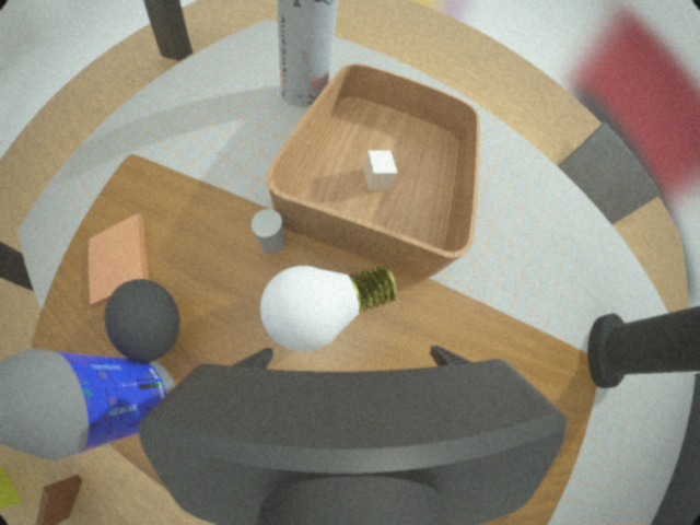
Along the viewing direction, how far away is the ball at (142, 319)? Give it in cm. Number only.
=> 12.1
Compute the depth of the point at (54, 228) in camera coordinates. Give it in cm. Number only.
=> 17.1
closer one? the cap at (269, 231) / the block at (380, 170)
=> cap
Roughly how far is the ball at (142, 319) from the tile at (116, 258) in the actual scene? Give it in cm. Number only.
=> 9.8
When you look at this picture and think about how far things are from the camera, which would you say is nearer, the point at (81, 263) or the bulb at (321, 303)?
=> bulb at (321, 303)
